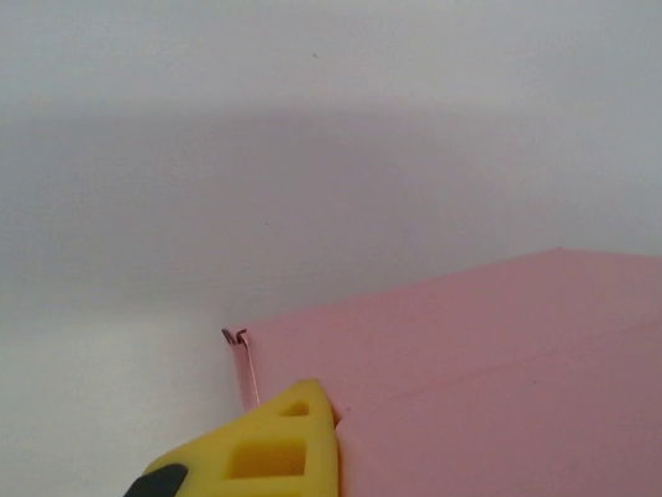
**Question:** Given the spot at x=406, y=84 and the spot at x=255, y=228, return the one farther from the camera.
**Answer:** spot at x=406, y=84

**Question:** At what distance from the camera does the spot at x=435, y=72 appear (mm)? Just the number.
**Answer:** 352

**Question:** Distance of the spot at x=430, y=283 from the lens (mm)? Just the number.
**Answer:** 290

